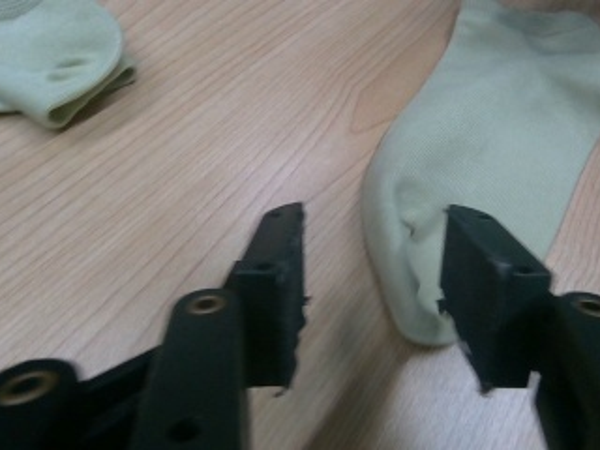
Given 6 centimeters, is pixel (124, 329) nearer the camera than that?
nope
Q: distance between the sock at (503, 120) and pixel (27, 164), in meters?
Roughly 0.173 meters.
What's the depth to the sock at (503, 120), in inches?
It's roughly 6.1 inches from the lens.
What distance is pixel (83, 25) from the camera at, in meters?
It's about 0.159 meters away.
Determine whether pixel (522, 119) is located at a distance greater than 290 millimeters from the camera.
nope
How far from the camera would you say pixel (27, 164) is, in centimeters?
14.5 centimeters from the camera.
